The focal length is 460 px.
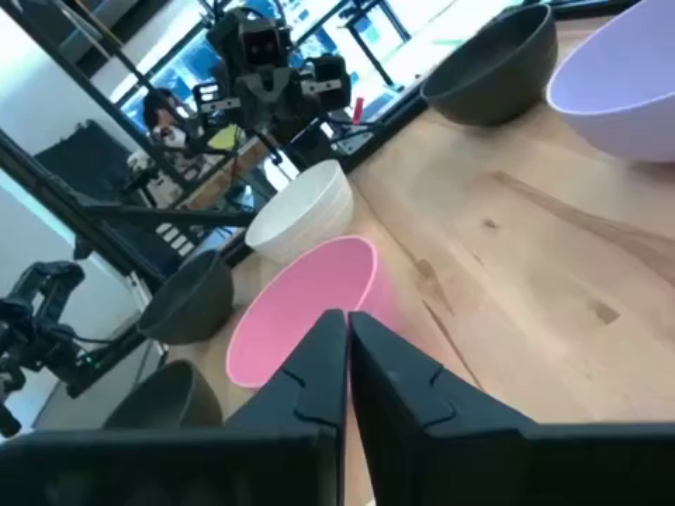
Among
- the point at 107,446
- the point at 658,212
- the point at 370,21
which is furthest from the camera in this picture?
the point at 370,21

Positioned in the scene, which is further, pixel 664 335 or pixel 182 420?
pixel 182 420

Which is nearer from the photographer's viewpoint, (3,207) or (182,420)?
(182,420)

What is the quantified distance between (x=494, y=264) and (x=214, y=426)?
257 millimetres

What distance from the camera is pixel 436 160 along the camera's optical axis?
0.56 metres

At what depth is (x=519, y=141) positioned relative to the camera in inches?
18.47

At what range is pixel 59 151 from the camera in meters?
3.71

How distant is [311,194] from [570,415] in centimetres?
44.0

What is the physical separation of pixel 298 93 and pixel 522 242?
1.035 ft

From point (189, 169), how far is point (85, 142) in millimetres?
2394

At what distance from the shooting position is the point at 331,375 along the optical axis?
7.2cm

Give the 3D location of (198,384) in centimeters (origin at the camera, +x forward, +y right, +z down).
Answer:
(36.9, -11.4, 10.8)

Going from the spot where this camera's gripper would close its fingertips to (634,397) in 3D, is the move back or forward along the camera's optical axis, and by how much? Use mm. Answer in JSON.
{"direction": "forward", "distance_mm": 114}

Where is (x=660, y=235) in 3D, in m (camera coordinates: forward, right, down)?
(0.281, 0.193, -0.010)

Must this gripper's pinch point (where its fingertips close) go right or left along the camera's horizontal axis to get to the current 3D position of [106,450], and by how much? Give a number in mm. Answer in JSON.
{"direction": "left", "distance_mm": 22}

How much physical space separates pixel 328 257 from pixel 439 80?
39.5cm

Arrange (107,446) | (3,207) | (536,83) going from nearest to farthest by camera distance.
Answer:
(107,446) < (536,83) < (3,207)

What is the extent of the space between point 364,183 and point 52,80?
4.00 metres

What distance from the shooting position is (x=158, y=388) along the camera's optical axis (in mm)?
439

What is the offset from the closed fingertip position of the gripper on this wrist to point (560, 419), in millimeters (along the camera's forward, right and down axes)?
(128, 109, 67)

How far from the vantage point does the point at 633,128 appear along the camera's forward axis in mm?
270

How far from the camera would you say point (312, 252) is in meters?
0.40

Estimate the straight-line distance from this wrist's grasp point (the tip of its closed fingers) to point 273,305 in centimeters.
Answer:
30.6

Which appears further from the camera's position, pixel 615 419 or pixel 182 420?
pixel 182 420

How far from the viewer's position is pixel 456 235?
41.8 cm

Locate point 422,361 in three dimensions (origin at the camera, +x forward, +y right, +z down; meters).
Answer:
(0.079, 0.014, 0.019)

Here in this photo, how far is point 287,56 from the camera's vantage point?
54.4 cm
